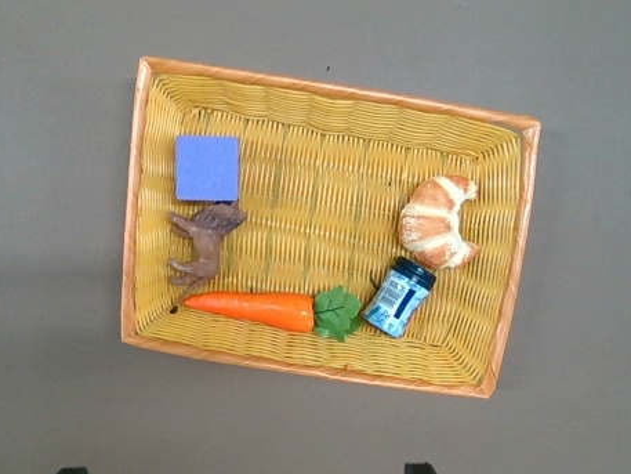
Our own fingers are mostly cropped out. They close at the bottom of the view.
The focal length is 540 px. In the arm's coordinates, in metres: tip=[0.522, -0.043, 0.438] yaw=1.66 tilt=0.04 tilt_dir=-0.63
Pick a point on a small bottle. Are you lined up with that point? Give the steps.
Small bottle: at (409, 283)
Spot straight below the gripper: (280, 275)
Error right in the image ≈ 0.134 m
Error up in the image ≈ -0.004 m
Image right, in the arm's axes = (cos(yaw), sin(yaw)) = (cos(1.66), sin(1.66)) = (-0.089, 0.996)
Image up, in the arm's axes = (-sin(yaw), cos(yaw)) = (-0.996, -0.089)
Move = error right · image right + error up · image up = 0.134 · (-0.089, 0.996) + (-0.004) · (-0.996, -0.089) = (-0.008, 0.134) m
Goal = tip + move = (0.522, -0.043) + (-0.008, 0.134) = (0.514, 0.091) m
Length of the move = √((-0.008)² + 0.134²) = 0.134 m
Lined up (within 0.02 m)? 0.134 ≥ 0.02, so no
